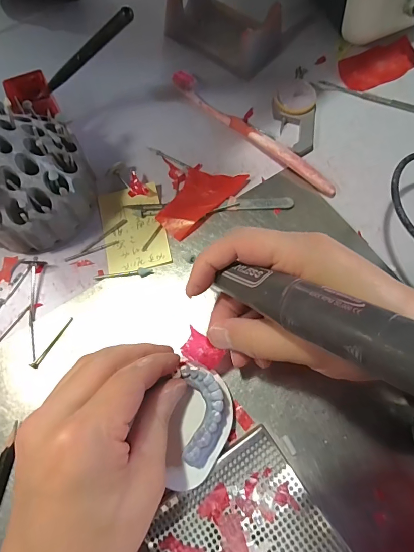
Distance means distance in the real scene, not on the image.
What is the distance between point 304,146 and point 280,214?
7.2 cm

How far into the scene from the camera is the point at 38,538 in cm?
14.9

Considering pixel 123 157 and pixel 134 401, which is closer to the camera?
pixel 134 401

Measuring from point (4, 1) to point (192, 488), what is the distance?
504 millimetres

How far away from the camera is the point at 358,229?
0.295 m

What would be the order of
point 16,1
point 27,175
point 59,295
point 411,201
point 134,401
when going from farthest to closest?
point 16,1, point 411,201, point 59,295, point 27,175, point 134,401

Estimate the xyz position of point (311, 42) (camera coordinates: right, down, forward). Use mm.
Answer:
(106, -238, 361)

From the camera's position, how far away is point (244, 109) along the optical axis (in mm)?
334

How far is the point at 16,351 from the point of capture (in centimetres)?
25.8

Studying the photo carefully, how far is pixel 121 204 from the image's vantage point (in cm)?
29.9

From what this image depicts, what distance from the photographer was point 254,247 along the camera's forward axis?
0.189m

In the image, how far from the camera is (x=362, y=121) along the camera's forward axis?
332 millimetres

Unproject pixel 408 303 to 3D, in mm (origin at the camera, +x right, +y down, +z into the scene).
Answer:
(101, 14, 182)

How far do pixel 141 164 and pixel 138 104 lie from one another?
68 mm

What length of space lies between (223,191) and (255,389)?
0.161 metres

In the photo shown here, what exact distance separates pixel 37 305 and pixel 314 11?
1.305 feet

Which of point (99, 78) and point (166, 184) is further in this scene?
point (99, 78)

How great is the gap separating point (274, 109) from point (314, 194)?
0.095m

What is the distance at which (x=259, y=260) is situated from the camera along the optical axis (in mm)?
191

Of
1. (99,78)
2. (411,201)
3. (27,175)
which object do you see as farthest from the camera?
(99,78)

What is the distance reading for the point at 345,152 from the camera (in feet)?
1.056

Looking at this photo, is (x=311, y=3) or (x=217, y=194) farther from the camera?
(x=311, y=3)

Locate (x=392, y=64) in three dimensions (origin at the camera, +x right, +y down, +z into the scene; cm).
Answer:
(18.1, -20.9, 35.1)
